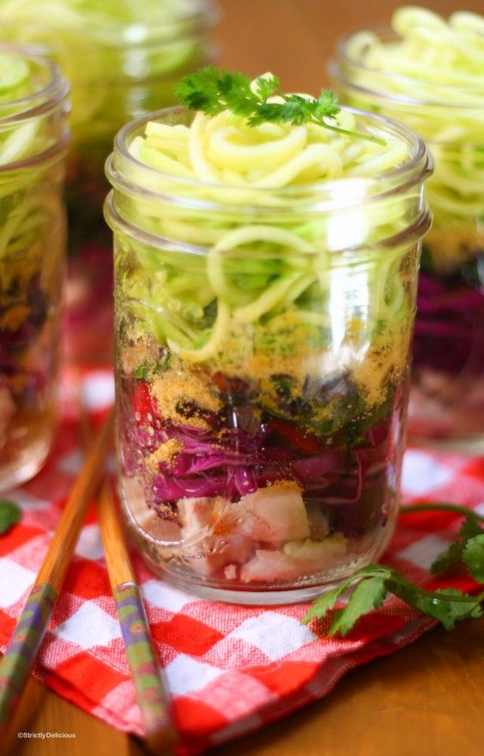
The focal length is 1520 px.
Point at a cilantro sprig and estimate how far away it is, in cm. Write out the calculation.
Pixel: (257, 100)
Endpoints: (179, 83), (384, 140)
Apparent size = √((384 − 179)² + (140 − 83)²) = 213 px
Real size ≈ 5.4 cm
Distance from the camera = focal length × real size ÷ apparent size = 1520 × 5.4 ÷ 213 = 38.5 cm
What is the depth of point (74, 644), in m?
0.39
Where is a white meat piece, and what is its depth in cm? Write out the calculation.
Pixel: (293, 559)
Endpoints: (240, 574), (346, 545)
Apparent size = √((346 − 240)² + (574 − 545)²) = 110 px
Real size ≈ 2.9 cm
Distance from the camera = focal length × real size ÷ apparent size = 1520 × 2.9 ÷ 110 = 40.1 cm
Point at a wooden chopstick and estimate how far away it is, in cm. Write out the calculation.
Pixel: (136, 630)
Endpoints: (105, 480), (165, 751)
Apparent size = √((165 − 105)² + (751 − 480)²) = 278 px
Real size ≈ 6.9 cm
Distance from the camera = focal length × real size ÷ apparent size = 1520 × 6.9 ÷ 278 = 37.7 cm
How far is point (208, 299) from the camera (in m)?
0.38
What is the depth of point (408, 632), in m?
0.40
